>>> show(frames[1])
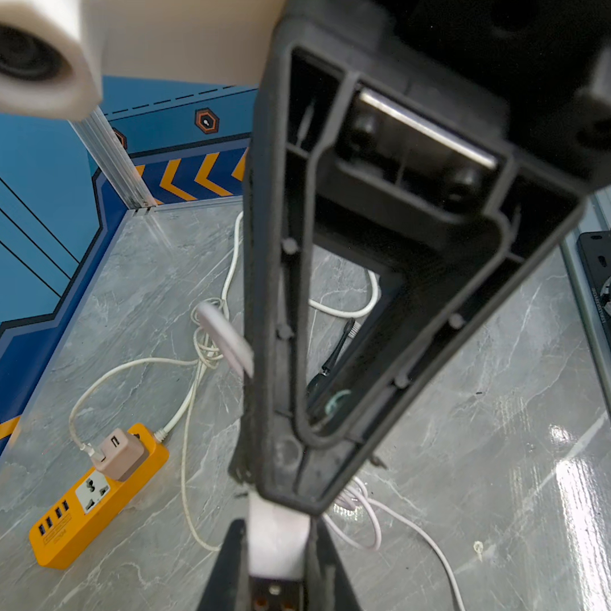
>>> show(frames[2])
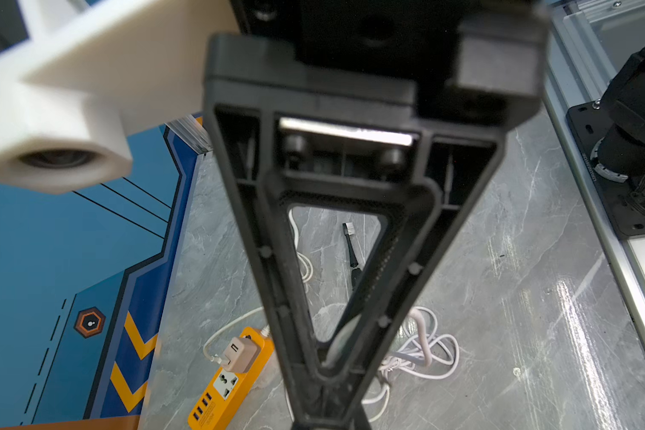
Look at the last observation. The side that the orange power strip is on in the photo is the left.
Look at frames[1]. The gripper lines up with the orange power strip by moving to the left.
